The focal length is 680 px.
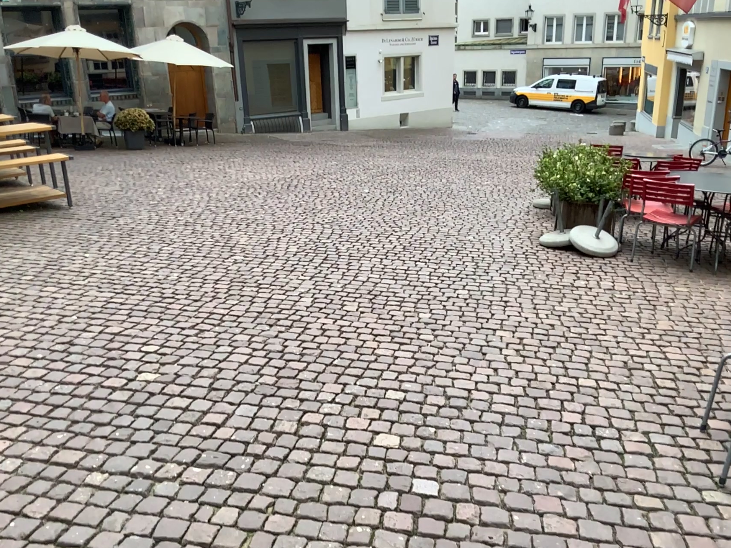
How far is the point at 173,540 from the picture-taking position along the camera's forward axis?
7.32 feet

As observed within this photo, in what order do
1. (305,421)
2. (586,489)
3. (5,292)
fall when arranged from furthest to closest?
1. (5,292)
2. (305,421)
3. (586,489)

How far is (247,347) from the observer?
3957 mm

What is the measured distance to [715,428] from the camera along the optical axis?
10.3 feet

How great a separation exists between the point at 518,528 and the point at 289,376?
5.10 feet

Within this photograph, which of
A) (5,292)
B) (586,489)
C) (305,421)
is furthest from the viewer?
(5,292)

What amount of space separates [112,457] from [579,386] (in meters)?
2.28

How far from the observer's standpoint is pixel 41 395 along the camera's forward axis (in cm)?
325

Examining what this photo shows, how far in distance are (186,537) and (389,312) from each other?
2.66 m

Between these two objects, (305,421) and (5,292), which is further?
(5,292)

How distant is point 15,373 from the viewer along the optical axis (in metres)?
3.50

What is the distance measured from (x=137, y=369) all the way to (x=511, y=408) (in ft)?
6.29

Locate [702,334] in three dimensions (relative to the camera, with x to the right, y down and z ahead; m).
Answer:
(2.20, 0.40, 4.50)

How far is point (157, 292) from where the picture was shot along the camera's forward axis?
498cm

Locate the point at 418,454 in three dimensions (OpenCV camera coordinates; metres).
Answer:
(0.22, 0.74, 2.83)

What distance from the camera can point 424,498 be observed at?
2.51 metres

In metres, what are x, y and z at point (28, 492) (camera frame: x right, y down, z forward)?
(-1.23, 0.80, 2.48)

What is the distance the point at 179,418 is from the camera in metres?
3.06

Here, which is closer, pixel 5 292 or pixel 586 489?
pixel 586 489

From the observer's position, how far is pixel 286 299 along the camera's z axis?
16.2ft

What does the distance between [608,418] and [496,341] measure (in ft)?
3.56

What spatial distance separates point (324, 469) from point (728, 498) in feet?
4.96
